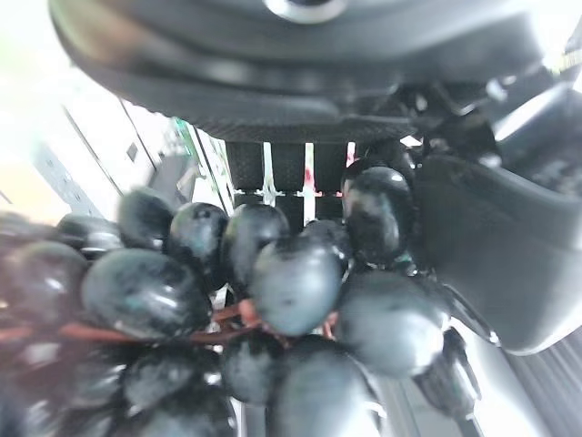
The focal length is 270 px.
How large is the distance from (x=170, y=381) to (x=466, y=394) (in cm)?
6.6

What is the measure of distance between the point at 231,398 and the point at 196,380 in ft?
0.036

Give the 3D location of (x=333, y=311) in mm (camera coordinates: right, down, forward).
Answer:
(6, 18, 61)

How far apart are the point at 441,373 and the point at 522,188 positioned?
43mm

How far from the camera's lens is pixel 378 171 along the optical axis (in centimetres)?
7.0

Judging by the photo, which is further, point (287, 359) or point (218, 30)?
point (287, 359)

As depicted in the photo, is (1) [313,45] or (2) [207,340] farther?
(2) [207,340]

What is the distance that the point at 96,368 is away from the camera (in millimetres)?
60

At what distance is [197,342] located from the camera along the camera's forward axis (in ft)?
0.222

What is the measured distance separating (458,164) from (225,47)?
0.045m

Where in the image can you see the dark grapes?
(274,301)

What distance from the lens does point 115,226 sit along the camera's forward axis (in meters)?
0.074

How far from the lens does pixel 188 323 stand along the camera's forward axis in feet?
0.205

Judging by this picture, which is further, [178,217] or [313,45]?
[178,217]

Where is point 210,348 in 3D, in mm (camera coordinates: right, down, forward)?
(-24, 30, 69)

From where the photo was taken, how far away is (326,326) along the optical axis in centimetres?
6.2

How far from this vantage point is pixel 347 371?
2.18 inches

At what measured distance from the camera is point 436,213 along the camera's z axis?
6.3cm
